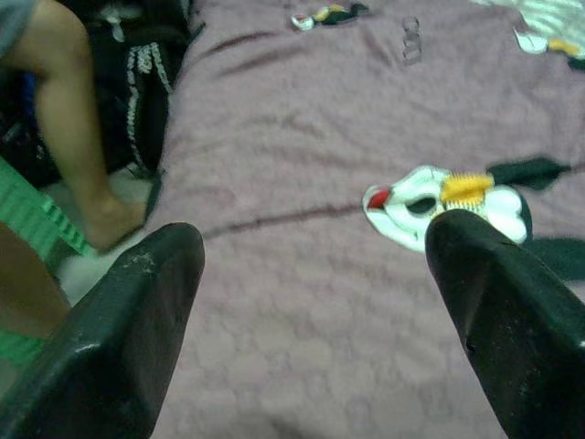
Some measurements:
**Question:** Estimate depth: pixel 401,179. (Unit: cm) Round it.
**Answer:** Roughly 28cm

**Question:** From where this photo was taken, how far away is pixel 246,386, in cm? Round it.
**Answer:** Roughly 19cm

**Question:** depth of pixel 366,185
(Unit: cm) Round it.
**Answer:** Roughly 29cm

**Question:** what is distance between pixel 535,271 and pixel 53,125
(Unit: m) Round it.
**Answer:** Roughly 0.90m

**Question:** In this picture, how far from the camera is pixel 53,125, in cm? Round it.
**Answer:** Roughly 76cm

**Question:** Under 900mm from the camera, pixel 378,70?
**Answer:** Yep

